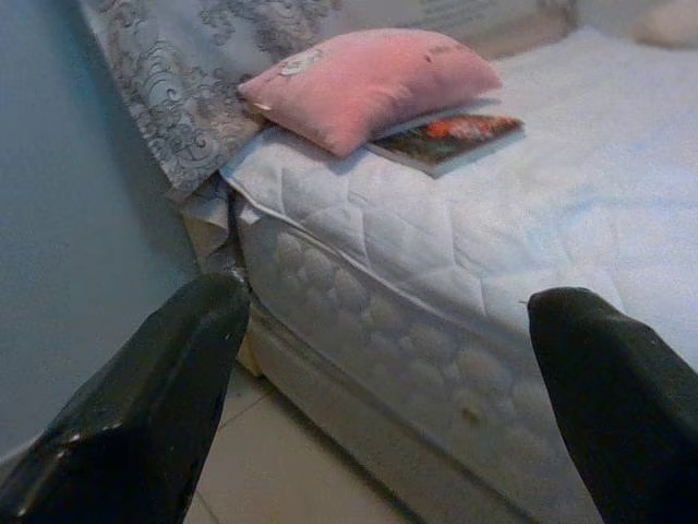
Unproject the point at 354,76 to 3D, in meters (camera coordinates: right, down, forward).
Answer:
(0.003, -0.279, 0.672)

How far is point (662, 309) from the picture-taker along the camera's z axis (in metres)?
0.38

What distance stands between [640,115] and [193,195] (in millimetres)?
746

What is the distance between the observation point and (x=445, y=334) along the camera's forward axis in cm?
51.3

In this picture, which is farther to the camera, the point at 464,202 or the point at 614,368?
the point at 464,202

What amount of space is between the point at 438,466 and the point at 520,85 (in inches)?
28.83

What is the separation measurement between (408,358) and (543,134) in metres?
0.39

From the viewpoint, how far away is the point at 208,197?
30.74 inches

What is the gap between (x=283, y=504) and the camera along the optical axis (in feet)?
2.68

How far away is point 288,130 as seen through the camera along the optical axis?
0.77 m

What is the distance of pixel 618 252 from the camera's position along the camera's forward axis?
0.43 m

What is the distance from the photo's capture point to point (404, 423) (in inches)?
25.74

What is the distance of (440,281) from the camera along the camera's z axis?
1.636 feet

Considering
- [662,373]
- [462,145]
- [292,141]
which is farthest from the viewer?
[292,141]

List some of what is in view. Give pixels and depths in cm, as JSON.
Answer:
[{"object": "pillow", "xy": [366, 81], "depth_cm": 67.0}]

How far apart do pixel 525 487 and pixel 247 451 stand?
0.59 meters

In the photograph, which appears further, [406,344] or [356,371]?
[356,371]

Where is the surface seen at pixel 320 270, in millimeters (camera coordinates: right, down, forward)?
(-49, 13, 666)
